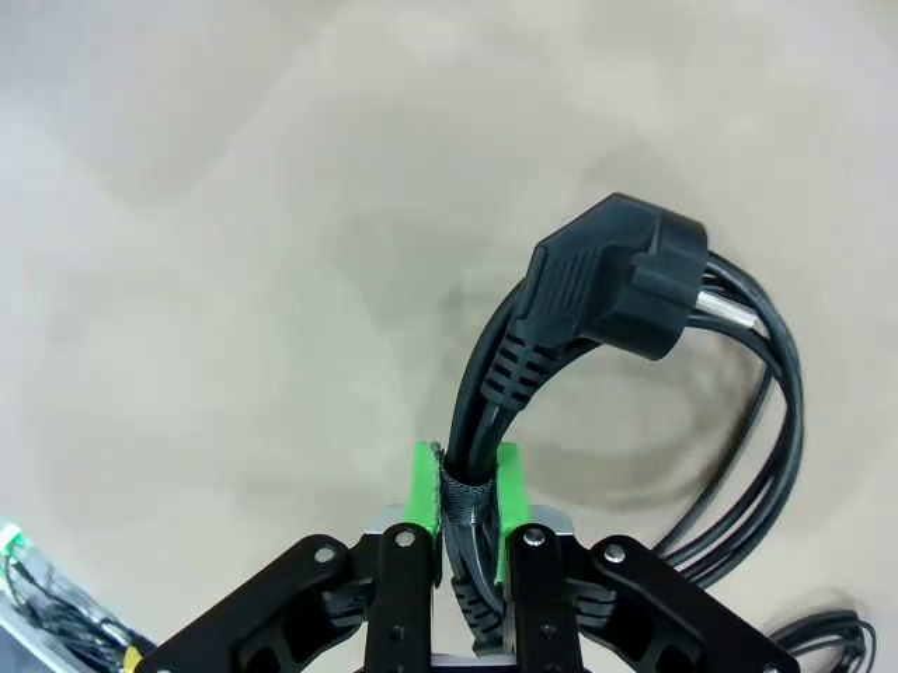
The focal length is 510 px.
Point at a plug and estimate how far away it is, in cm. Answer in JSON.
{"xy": [618, 281], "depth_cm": 10.7}
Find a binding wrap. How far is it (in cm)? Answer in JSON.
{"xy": [470, 506], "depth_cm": 13.8}
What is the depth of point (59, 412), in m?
0.217
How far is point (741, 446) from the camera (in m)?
0.199
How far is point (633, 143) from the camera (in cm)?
16.9
